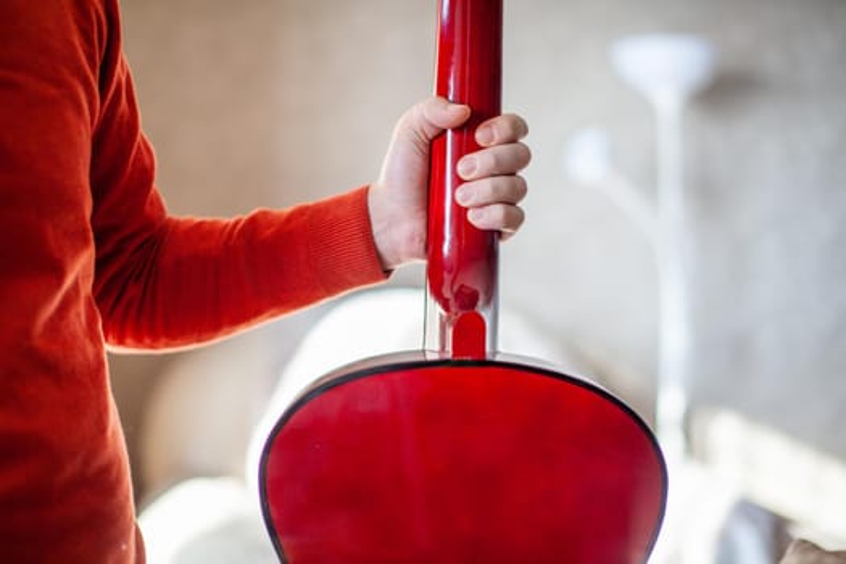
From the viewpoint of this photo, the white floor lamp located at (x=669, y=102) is 312 centimeters away.
